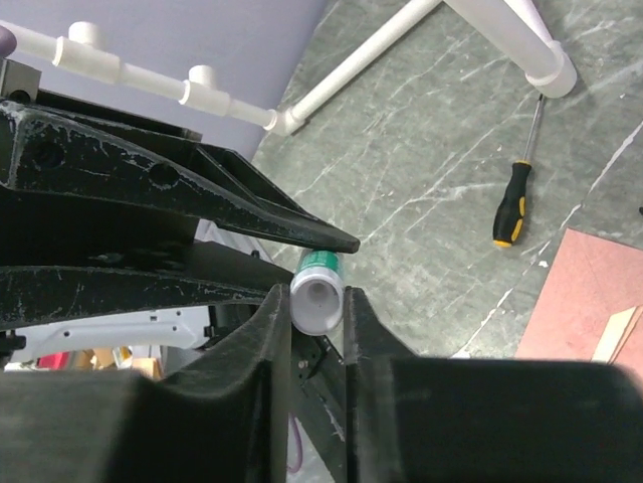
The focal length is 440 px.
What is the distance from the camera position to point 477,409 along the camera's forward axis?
3.1 centimetres

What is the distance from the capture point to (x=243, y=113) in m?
0.65

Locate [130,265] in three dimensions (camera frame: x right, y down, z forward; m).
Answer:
(-0.067, 0.008, 0.156)

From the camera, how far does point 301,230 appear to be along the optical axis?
6.60 inches

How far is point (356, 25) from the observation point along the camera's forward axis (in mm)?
631

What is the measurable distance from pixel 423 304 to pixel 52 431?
48.7cm

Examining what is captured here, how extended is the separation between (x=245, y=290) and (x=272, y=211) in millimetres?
32

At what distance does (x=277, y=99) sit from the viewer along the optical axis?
2.499 feet

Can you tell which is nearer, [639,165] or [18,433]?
[18,433]

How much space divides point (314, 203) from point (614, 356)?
0.42 metres

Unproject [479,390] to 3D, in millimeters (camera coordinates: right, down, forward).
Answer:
(12, 11, 32)

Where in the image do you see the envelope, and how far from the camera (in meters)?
(640,333), 0.341 meters

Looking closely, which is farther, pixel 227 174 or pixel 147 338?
pixel 147 338

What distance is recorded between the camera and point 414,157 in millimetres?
528

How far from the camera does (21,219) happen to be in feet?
0.44

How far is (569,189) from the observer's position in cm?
39.4

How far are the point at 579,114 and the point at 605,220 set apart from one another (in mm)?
104

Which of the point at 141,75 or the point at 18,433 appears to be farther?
the point at 141,75
